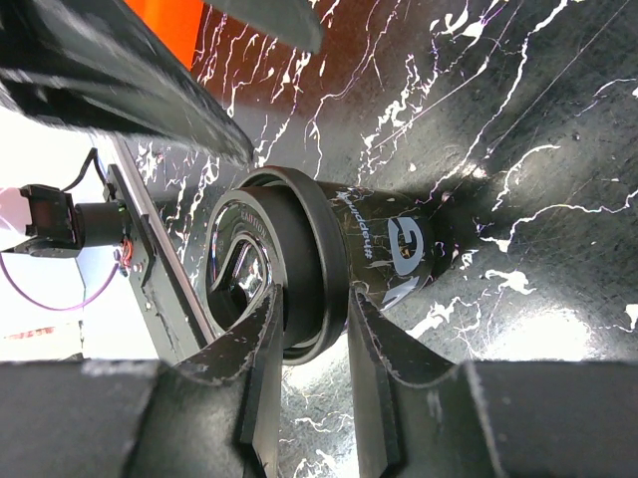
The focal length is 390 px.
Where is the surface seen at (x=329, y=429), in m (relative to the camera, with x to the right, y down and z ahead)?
(0.005, 0.144, 0.301)

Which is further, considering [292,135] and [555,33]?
[292,135]

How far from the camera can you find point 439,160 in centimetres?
21.2

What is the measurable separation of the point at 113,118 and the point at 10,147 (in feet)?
2.527

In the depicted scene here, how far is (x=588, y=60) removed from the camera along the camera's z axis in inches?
6.27

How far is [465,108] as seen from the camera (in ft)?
0.652

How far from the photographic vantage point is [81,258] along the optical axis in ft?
2.747

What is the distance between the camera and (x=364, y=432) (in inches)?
3.47

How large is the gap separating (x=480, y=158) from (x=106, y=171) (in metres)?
0.620

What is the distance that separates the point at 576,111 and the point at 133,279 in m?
0.582

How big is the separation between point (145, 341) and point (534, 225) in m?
0.563

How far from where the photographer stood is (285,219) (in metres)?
0.143

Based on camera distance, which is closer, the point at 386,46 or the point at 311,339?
the point at 311,339

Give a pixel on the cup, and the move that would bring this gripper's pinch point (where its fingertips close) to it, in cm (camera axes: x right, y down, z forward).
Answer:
(395, 244), offset (3.4, -1.9, 2.6)

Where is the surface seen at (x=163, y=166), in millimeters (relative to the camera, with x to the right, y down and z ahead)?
(-194, -93, 475)

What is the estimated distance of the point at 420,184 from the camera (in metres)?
0.222

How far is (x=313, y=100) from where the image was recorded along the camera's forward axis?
0.278 meters

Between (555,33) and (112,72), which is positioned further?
(555,33)
